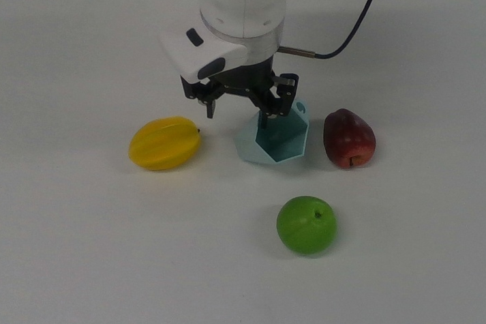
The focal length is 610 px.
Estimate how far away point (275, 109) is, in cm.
77.6
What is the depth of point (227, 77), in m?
0.68
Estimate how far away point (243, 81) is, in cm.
68.1
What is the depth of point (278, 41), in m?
0.65
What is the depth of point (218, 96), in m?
0.75
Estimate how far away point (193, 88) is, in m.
0.75
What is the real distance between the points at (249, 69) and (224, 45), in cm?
6.0
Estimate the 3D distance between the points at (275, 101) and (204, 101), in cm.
9.0
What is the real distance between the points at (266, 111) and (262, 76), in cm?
8.8
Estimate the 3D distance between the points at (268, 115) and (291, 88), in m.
0.07
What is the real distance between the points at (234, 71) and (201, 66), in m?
0.06
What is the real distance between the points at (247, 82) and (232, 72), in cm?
2.4
